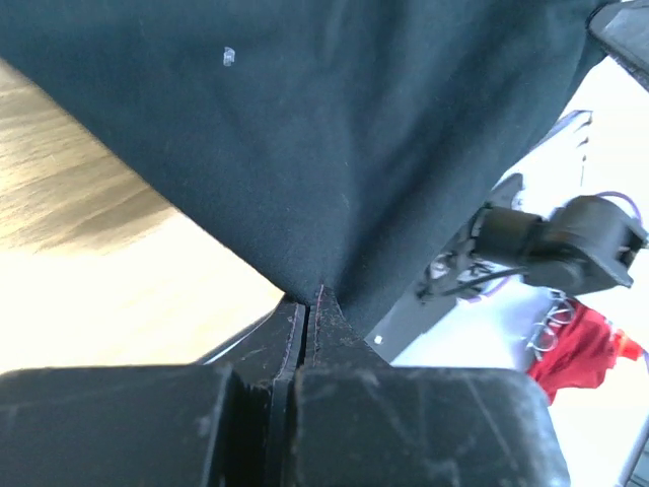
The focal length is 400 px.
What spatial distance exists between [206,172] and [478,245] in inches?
12.73

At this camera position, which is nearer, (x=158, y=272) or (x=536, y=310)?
(x=158, y=272)

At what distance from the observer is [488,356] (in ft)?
1.970

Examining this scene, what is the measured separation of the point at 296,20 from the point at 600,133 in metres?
0.601

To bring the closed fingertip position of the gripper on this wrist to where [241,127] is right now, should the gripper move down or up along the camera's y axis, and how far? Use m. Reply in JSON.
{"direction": "up", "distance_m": 0.078}

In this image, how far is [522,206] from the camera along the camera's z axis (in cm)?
53.4

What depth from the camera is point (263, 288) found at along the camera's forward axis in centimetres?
28.0

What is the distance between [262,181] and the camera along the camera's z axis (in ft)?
0.660

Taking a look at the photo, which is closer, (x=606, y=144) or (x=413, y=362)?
(x=413, y=362)

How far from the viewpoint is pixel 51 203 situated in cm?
18.2

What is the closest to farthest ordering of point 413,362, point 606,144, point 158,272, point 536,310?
point 158,272
point 413,362
point 606,144
point 536,310

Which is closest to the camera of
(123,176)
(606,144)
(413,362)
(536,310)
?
(123,176)

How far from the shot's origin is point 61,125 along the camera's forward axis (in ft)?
0.579

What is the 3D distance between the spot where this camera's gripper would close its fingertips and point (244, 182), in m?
0.077

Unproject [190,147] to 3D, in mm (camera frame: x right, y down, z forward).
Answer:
(-66, -49, 192)

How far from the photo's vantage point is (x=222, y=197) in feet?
0.625

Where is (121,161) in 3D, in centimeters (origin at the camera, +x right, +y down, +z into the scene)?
(-10.3, -4.4, 19.6)

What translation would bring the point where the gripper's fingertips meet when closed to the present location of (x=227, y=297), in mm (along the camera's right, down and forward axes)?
(-60, 16, 113)

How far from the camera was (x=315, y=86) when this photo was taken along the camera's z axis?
0.220 meters

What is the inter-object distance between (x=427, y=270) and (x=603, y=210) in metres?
0.167

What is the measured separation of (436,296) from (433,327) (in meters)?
0.052

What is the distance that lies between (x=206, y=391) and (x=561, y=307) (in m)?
0.809

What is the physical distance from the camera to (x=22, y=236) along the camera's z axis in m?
0.178

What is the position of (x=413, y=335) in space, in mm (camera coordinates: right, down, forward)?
(93, 93, 429)

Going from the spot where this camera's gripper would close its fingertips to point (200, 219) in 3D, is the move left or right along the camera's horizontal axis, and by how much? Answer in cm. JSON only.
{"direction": "left", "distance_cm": 5.4}
